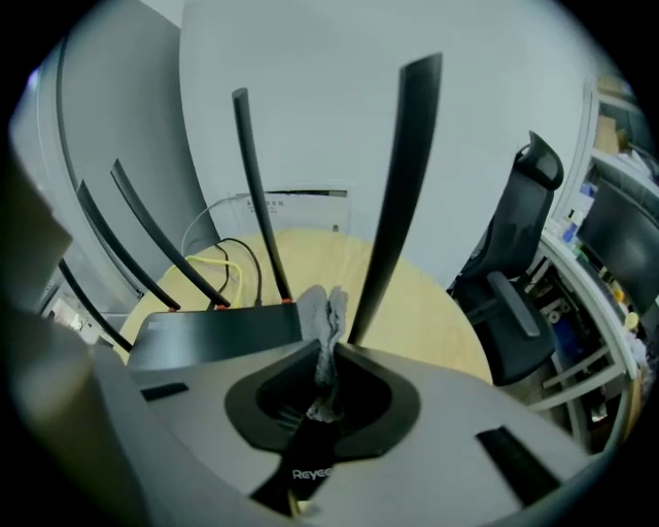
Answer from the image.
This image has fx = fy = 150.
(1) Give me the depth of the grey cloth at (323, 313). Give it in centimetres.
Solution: 11.6 centimetres
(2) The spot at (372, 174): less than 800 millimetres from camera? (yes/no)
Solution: yes
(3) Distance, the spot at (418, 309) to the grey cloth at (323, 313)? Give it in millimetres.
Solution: 171 millimetres
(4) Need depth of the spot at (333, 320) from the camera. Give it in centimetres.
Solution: 11.0 centimetres
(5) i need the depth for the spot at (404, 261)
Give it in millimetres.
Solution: 294 millimetres
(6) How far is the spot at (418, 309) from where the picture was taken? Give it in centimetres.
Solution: 21.0 centimetres
